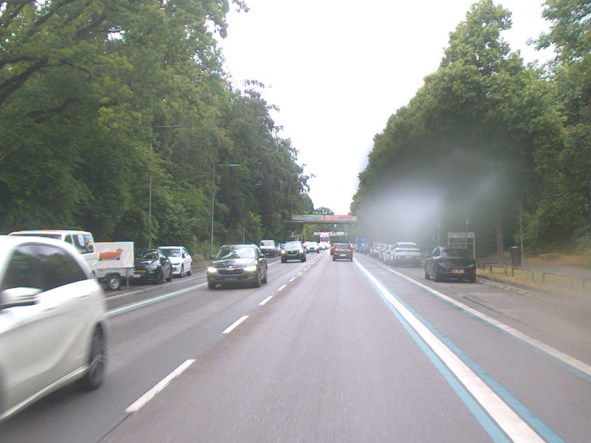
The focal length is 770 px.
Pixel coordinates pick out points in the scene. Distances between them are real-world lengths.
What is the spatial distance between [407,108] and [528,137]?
3358 cm

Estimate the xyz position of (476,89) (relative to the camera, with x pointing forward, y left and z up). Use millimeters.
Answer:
(33646, -7969, 5552)

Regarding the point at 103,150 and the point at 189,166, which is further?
the point at 189,166

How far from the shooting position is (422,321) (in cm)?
1531

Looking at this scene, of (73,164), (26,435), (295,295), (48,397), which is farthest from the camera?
(73,164)

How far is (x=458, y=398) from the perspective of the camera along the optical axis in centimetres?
759

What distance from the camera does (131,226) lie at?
45944mm

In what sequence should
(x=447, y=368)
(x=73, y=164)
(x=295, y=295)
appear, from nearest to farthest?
(x=447, y=368), (x=295, y=295), (x=73, y=164)

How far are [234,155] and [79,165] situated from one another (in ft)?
120

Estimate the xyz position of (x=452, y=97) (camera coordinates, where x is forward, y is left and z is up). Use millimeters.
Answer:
(33392, -6832, 5161)

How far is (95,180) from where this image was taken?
38148 mm

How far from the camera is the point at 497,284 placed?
28.4 m

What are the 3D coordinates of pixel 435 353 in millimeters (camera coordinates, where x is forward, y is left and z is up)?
(10793, -1989, -1795)

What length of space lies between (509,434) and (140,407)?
133 inches

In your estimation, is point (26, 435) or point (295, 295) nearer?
point (26, 435)

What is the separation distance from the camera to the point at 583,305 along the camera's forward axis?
18.5 metres

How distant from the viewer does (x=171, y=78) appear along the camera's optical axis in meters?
32.6

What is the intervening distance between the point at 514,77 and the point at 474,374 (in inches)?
1043

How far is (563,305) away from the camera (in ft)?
63.7

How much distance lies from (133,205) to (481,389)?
39.3 m

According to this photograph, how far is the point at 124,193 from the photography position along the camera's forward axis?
39357 millimetres

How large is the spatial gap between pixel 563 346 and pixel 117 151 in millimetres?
32036

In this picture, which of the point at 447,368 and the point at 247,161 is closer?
the point at 447,368
